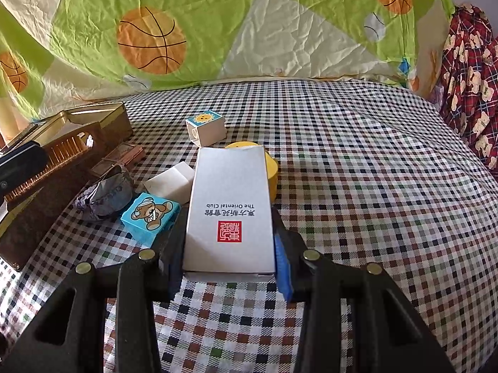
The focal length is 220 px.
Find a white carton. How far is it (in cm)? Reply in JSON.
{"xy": [229, 239], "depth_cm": 9.2}
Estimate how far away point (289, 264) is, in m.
0.072
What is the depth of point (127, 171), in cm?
19.7
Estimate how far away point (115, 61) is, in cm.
41.5
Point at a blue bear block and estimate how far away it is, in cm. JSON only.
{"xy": [150, 214], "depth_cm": 14.8}
